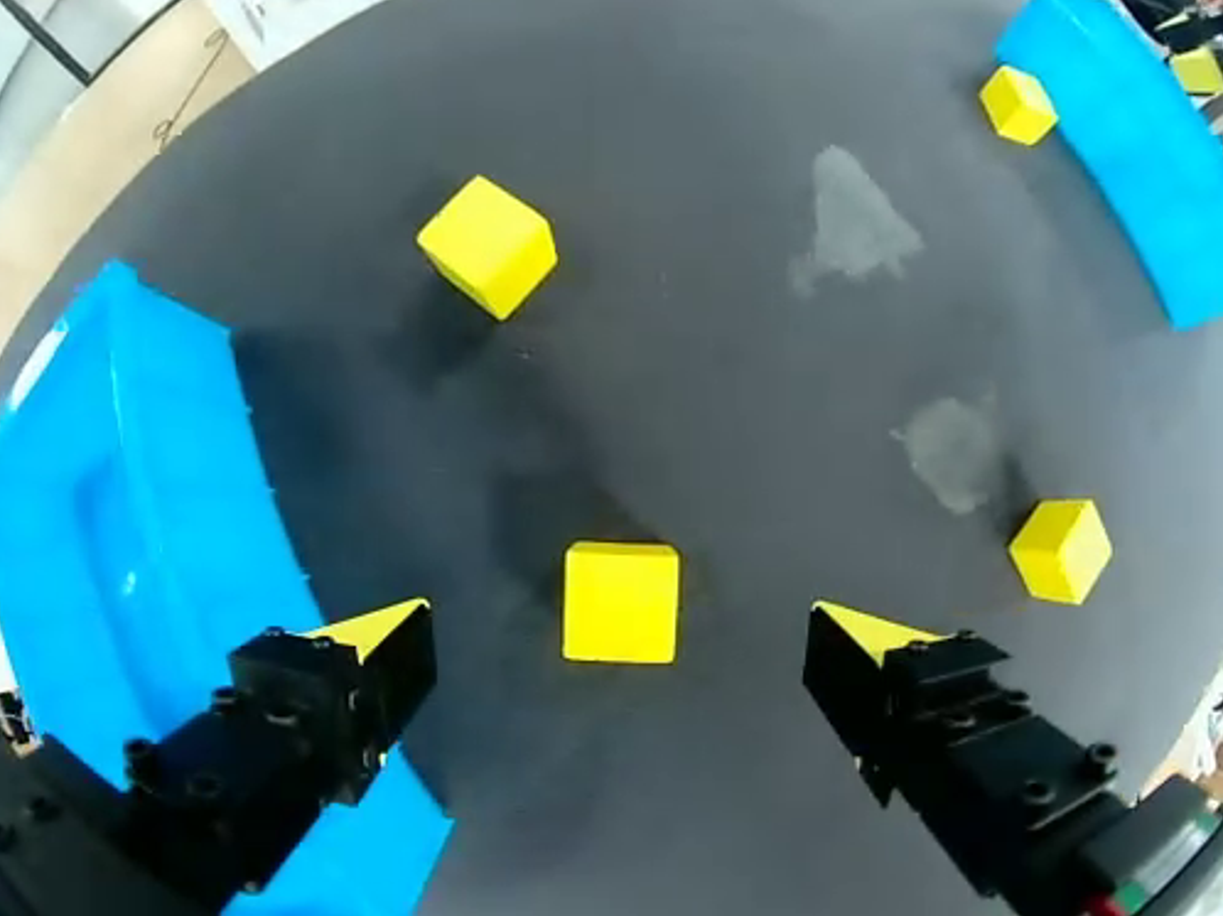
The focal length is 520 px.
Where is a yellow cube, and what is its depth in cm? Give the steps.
Location: (620, 602)
Endpoints: (563, 601), (679, 605)
Apparent span = sqrt((679 - 563)**2 + (605 - 601)**2) = 116 px
Physical span ~ 3.0 cm
Distance = focal length * physical span / apparent span = 520 * 3.0 / 116 = 13.4 cm
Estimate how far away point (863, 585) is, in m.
0.160
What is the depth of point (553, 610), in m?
0.158
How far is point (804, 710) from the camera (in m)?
0.153
